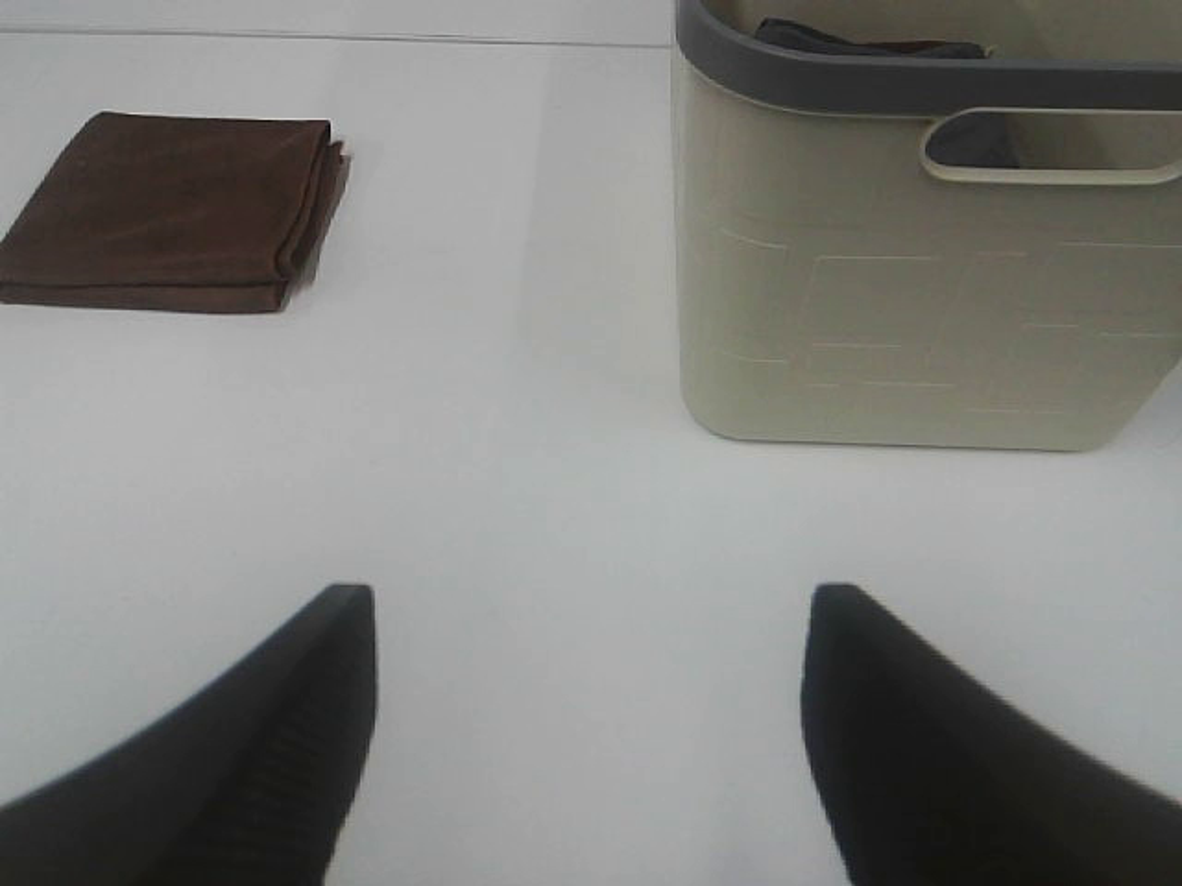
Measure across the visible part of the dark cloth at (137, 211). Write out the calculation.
Real span ~ 16.7 cm
Edge pixels: (24, 206), (323, 220)
Span in pixels = sqrt((323 - 24)**2 + (220 - 206)**2) = 299 px
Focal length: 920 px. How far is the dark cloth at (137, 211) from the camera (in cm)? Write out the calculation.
Depth = focal length * real span / span in pixels = 920 * 16.7 / 299 = 51.4 cm
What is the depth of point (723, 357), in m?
0.399
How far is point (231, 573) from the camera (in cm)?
40.5
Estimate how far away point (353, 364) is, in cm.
48.2
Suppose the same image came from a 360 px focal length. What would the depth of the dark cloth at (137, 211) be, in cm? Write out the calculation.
Depth = focal length * real span / span in pixels = 360 * 16.7 / 299 = 20.1 cm
